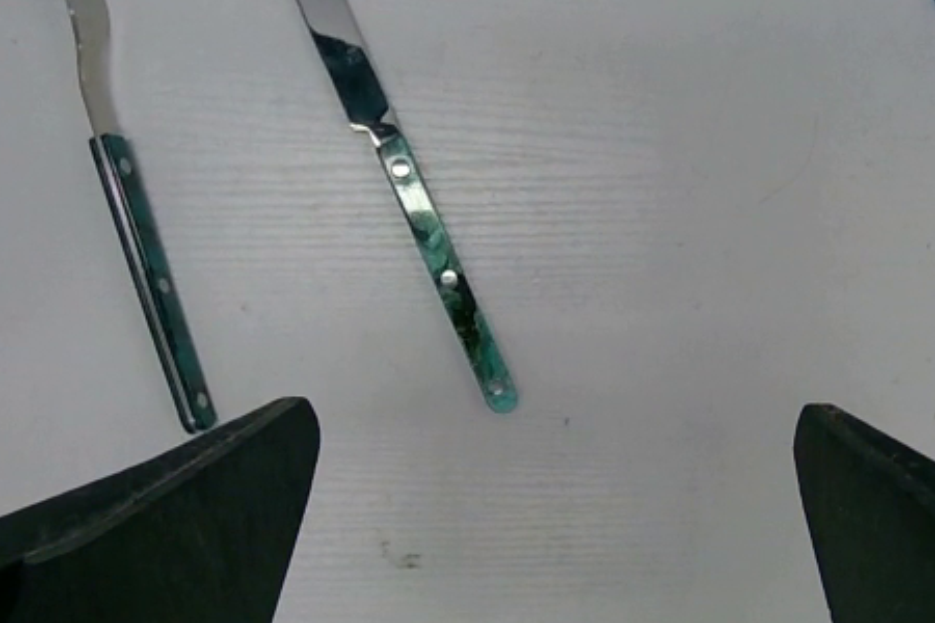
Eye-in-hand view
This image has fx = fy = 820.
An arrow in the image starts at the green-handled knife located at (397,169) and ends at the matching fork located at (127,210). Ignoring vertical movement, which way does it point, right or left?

left

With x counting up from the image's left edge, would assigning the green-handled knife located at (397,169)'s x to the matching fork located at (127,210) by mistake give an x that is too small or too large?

too large

